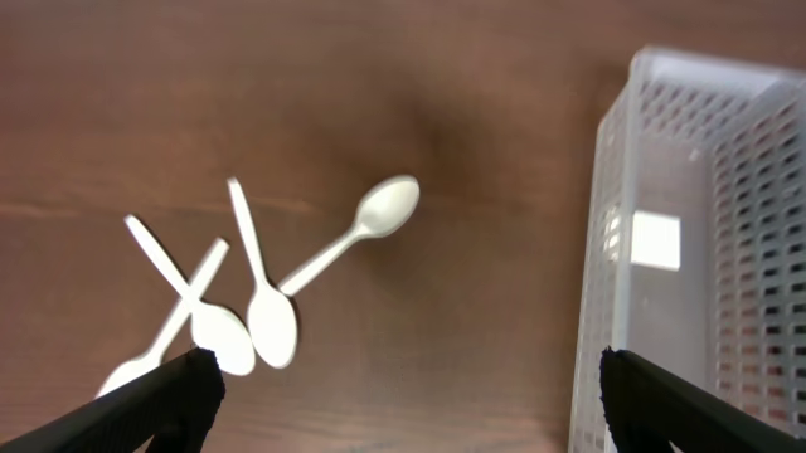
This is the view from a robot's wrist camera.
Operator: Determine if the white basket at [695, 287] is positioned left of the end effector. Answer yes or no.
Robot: no
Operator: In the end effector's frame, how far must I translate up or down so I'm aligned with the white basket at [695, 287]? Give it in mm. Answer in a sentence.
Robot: For the arm to point straight at the white basket at [695, 287], its up/down shift in the gripper's frame is 122 mm down.
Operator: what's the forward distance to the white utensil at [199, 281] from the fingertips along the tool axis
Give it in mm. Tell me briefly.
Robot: 213 mm along the approach axis.
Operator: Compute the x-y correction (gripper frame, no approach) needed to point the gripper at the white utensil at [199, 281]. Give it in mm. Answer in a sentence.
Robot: It's 172 mm to the left and 117 mm down.
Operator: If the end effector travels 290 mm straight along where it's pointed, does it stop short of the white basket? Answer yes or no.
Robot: no
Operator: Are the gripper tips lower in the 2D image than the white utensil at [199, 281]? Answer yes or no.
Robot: Yes.
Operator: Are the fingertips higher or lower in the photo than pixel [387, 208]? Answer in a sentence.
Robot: The fingertips are lower in the photo.
